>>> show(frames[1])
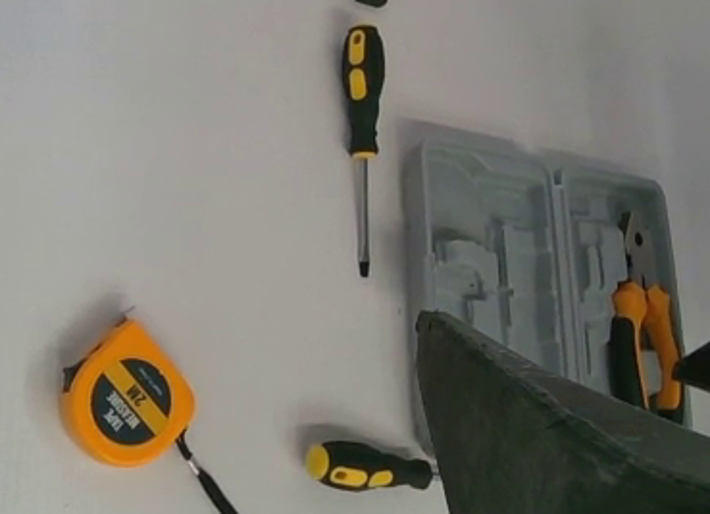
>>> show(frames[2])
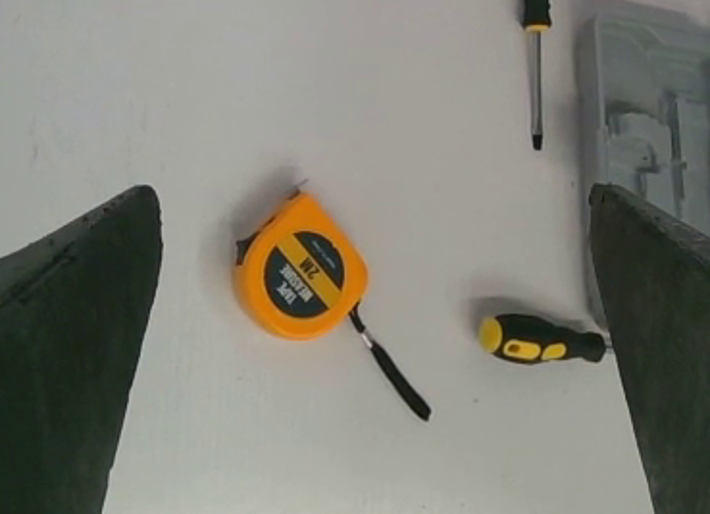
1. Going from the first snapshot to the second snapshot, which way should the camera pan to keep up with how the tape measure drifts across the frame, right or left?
right
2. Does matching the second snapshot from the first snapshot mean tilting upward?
no
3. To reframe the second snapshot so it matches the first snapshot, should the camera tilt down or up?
up
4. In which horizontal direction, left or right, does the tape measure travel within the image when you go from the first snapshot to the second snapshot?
right
